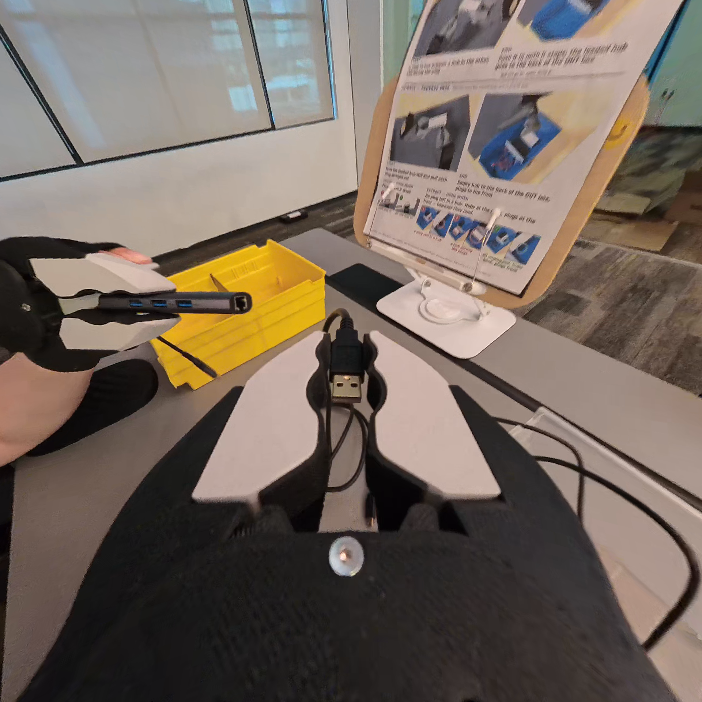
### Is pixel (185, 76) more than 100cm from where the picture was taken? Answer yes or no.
Yes.

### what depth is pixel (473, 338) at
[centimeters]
It's roughly 50.8cm from the lens.

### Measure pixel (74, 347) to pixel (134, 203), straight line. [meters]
The distance is about 2.816m.

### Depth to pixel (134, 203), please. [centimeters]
231.5cm, roughly.

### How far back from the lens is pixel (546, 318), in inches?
64.0in or so.

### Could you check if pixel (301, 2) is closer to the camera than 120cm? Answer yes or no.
No.

